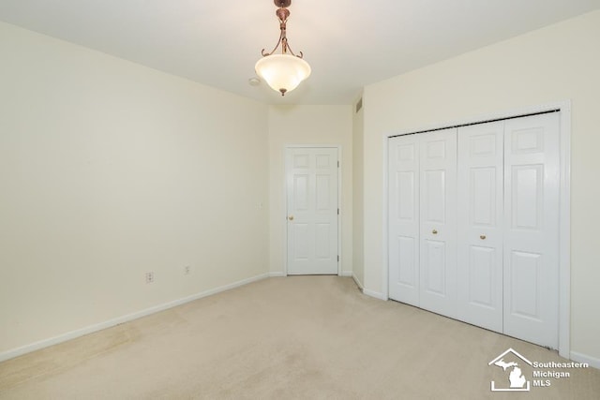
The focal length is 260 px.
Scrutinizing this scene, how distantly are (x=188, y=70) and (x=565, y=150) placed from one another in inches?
145

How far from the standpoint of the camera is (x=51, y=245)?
7.67ft

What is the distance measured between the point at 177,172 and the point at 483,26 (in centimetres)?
336

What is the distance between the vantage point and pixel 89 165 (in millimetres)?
2539

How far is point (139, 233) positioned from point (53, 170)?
0.94m

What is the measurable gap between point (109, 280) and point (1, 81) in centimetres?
192

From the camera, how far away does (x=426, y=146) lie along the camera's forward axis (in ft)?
9.66

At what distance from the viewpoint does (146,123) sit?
2920 mm

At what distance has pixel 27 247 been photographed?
2.23 metres

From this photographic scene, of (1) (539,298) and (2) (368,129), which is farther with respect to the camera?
(2) (368,129)

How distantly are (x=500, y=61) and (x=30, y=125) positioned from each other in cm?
418

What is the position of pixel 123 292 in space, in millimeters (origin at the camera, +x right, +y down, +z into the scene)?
(-1860, 977, 2760)

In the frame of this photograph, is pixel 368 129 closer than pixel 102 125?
No

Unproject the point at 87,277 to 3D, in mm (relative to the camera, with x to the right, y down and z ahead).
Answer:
(-2048, 751, 2529)

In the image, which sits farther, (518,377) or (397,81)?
(397,81)

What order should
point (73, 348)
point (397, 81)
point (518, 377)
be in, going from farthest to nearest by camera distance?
1. point (397, 81)
2. point (73, 348)
3. point (518, 377)

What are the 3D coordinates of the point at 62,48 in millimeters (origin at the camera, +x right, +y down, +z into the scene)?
(-2165, -1383, 2389)

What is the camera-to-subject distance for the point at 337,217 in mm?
4262

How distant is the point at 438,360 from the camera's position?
6.88 ft

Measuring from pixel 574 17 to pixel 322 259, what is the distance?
3735 millimetres

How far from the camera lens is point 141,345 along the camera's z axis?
2.33m

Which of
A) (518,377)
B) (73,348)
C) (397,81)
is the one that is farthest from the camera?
(397,81)

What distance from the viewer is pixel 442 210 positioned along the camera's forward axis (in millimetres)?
2852
